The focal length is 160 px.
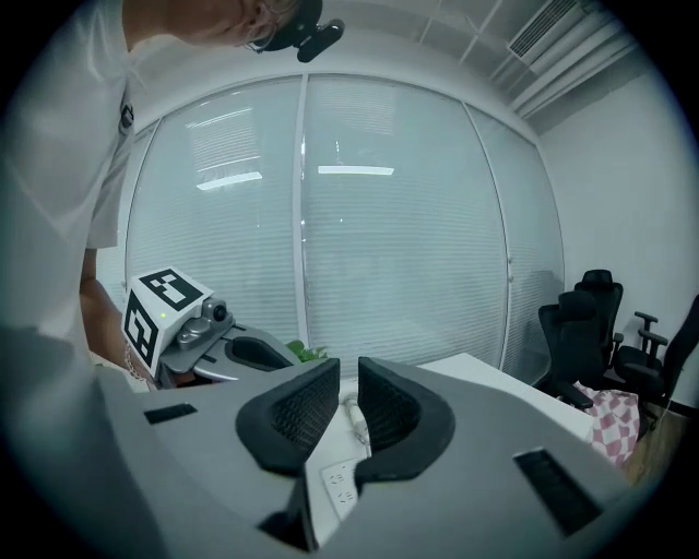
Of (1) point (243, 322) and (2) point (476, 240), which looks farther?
(2) point (476, 240)

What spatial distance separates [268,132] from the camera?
1.935 feet

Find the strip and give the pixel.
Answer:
[335,480]

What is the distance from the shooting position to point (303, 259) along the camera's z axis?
608 mm

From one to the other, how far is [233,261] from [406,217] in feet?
2.424

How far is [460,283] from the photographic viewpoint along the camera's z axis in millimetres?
692

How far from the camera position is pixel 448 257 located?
0.684 meters

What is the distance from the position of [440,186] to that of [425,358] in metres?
0.822

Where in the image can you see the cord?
[356,420]

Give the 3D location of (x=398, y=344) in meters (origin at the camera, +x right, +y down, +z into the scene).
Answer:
(0.206, 0.297, 0.657)

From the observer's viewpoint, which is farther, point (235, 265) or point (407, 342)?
point (407, 342)

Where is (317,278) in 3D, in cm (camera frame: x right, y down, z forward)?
(-12.4, 1.5, 61.9)

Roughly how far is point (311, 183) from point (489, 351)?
4.143 ft

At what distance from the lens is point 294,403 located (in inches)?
2.46

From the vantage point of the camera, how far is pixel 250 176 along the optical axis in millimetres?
585

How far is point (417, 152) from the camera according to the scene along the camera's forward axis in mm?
672

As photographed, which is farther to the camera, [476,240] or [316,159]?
[476,240]

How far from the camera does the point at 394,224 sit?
65.3 cm

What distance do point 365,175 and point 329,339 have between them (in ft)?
2.287
